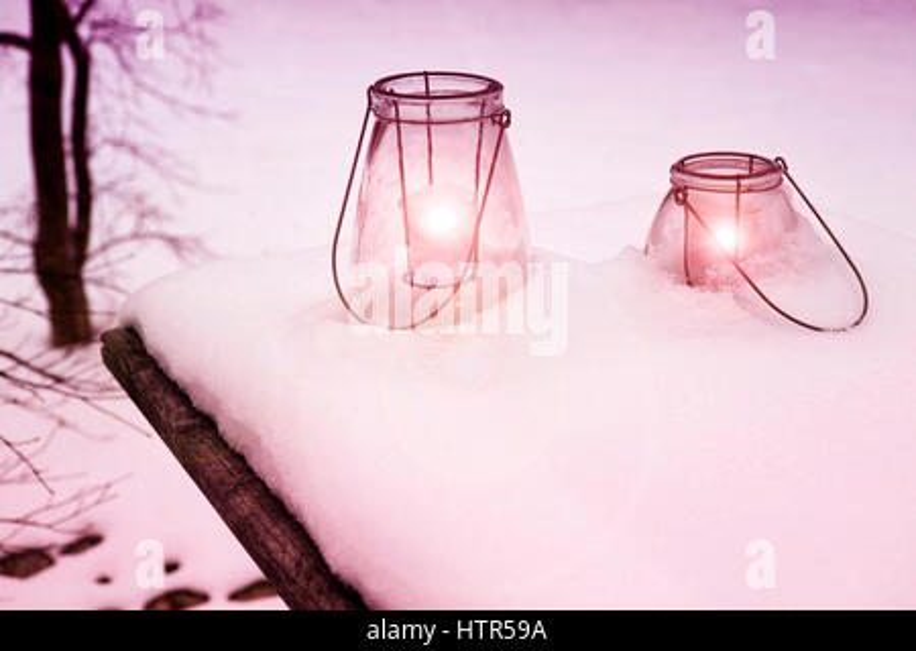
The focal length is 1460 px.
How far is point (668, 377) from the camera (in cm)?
98.1
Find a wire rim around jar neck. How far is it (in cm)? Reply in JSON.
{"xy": [436, 98], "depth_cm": 103.2}
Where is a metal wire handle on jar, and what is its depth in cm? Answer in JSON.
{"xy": [475, 241], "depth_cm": 104.0}
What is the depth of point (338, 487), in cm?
90.6
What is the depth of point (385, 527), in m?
0.867
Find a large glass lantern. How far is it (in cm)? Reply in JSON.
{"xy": [430, 198], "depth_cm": 107.0}
